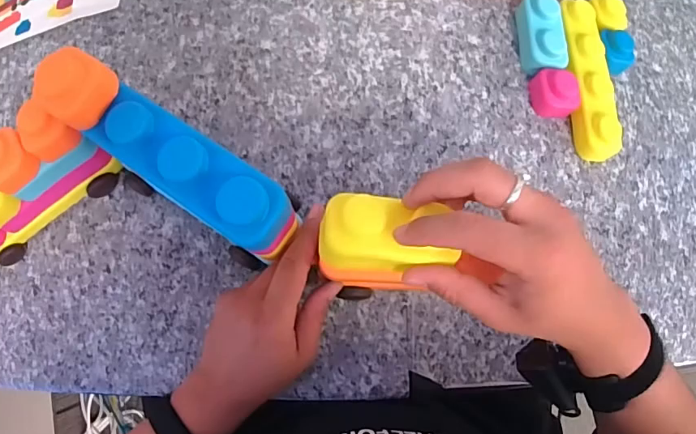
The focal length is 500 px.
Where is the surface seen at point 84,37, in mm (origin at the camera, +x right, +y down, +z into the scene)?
(-288, -210, 478)

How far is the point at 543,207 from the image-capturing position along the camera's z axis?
0.267 meters

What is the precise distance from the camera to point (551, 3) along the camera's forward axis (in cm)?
45.8

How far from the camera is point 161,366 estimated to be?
0.421 m

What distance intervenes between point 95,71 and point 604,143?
43.4cm

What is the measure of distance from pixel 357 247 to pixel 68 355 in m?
0.321

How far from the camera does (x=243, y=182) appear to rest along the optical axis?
0.283 m

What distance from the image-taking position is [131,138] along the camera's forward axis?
0.934ft

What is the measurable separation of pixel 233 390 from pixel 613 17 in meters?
0.543

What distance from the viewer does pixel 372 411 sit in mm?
467

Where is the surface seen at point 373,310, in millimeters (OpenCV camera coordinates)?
(23, 83, 438)

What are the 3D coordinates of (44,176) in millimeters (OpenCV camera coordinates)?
(-252, -41, 362)

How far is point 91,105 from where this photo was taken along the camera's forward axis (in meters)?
0.274

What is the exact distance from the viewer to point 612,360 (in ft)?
0.958

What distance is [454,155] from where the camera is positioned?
0.465 meters

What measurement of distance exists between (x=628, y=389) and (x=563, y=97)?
0.917 ft

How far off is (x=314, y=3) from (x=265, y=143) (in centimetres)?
16.3
